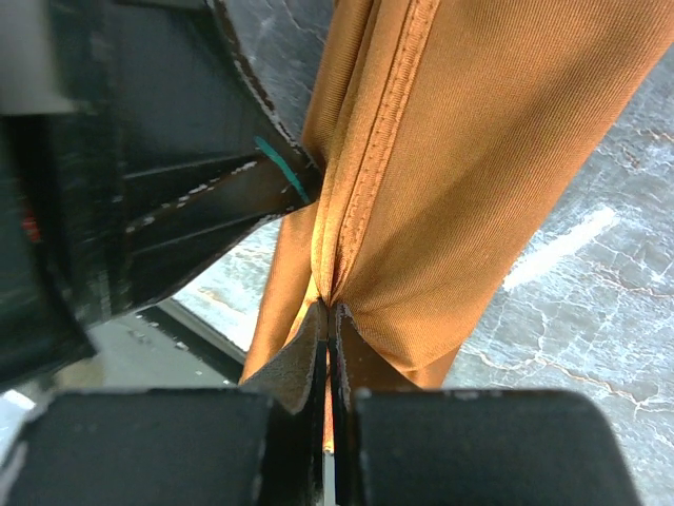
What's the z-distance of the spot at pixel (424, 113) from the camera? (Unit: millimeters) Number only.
123

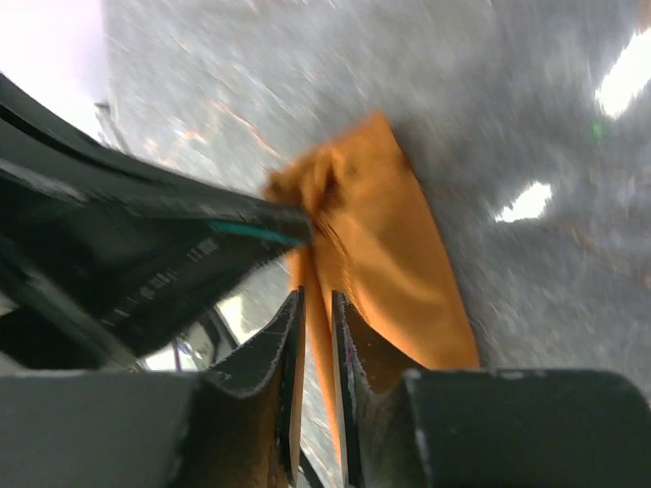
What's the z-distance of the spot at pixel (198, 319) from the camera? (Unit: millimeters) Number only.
149

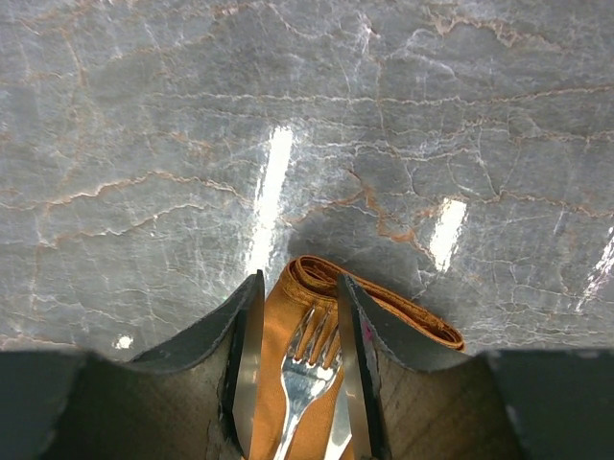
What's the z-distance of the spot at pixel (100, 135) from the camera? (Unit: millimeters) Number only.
176

